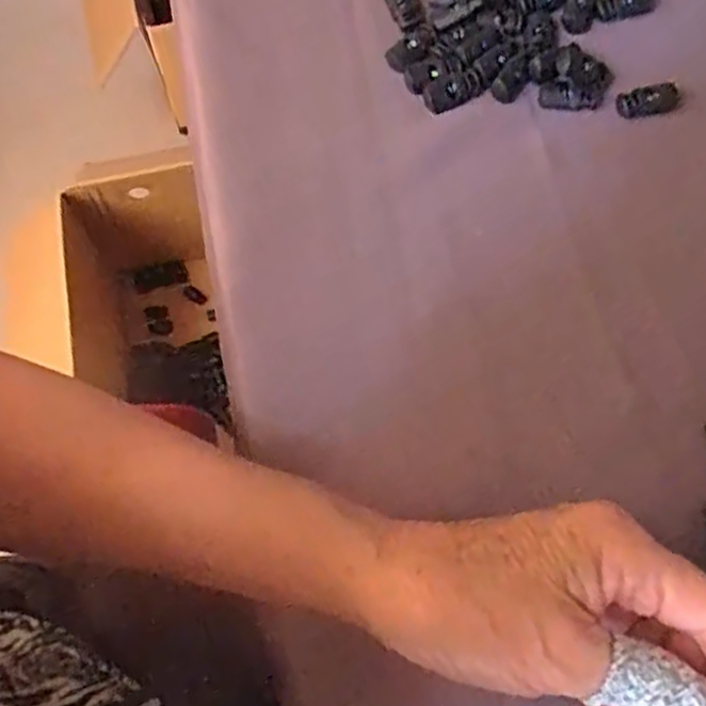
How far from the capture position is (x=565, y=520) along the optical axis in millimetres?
245

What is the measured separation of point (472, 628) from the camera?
230 millimetres

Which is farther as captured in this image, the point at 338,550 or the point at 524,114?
the point at 524,114

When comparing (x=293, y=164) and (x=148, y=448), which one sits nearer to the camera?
(x=148, y=448)

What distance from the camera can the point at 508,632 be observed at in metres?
0.23

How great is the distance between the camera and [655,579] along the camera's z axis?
239mm

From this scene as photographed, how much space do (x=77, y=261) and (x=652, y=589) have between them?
75.6cm

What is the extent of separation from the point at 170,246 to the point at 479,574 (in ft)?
2.33

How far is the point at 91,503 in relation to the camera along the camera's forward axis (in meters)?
0.27

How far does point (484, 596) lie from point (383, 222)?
188 millimetres

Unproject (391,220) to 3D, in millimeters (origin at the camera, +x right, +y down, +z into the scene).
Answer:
(18, -62, 358)

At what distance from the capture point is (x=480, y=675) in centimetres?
23.6

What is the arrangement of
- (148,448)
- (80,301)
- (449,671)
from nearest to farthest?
(449,671), (148,448), (80,301)

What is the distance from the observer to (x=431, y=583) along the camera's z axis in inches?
9.28

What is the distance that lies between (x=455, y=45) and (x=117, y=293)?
609mm

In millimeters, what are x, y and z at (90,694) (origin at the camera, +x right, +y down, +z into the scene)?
(-109, 141, 313)

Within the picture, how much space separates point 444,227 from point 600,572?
180mm

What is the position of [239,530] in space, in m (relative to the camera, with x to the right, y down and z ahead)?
(-0.039, 0.062, 0.263)

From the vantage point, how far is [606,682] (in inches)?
9.02

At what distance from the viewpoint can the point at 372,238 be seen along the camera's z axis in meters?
0.35

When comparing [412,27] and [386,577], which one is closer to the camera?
[386,577]

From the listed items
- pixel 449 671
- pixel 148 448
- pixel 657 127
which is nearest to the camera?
pixel 449 671

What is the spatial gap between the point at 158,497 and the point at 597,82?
0.957ft
